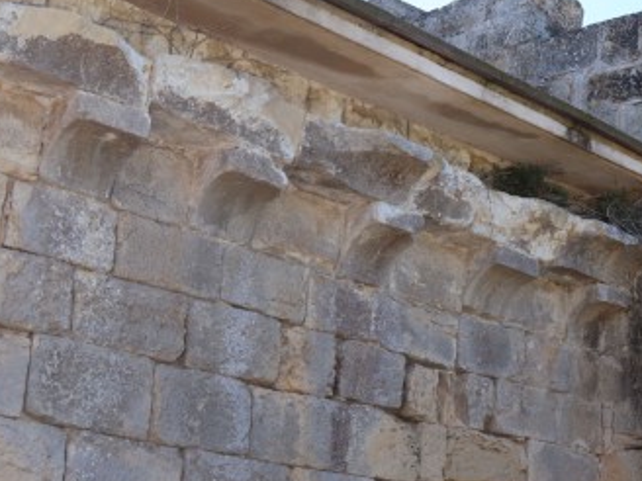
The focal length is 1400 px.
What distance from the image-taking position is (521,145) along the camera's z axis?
18.9 ft

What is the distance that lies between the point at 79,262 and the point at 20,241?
204mm

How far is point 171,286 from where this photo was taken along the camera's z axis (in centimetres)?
454

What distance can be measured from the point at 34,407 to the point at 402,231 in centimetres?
155

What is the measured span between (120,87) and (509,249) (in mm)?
1855

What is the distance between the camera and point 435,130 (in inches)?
221

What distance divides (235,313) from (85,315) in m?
0.58

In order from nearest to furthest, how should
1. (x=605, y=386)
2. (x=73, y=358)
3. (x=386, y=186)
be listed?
1. (x=73, y=358)
2. (x=386, y=186)
3. (x=605, y=386)

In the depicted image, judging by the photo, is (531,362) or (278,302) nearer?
(278,302)

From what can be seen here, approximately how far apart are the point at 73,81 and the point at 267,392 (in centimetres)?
123

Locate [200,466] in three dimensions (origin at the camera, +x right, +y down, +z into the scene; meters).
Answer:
(-0.38, 0.72, 4.50)

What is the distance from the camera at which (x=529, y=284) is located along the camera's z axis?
5.75 m

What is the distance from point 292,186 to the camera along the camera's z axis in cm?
489

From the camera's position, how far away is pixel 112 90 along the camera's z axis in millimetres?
4312

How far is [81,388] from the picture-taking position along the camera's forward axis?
13.9ft

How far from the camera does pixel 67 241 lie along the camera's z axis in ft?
14.1

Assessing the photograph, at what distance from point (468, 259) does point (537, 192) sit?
64cm

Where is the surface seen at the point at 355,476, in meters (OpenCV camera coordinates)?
(0.12, 0.84, 4.96)

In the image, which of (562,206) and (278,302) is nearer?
(278,302)

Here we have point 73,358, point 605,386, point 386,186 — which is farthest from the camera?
point 605,386

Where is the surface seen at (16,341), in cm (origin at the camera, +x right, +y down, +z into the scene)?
(-87, 29, 412)

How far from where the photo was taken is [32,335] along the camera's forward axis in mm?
4157

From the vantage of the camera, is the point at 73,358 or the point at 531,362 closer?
the point at 73,358
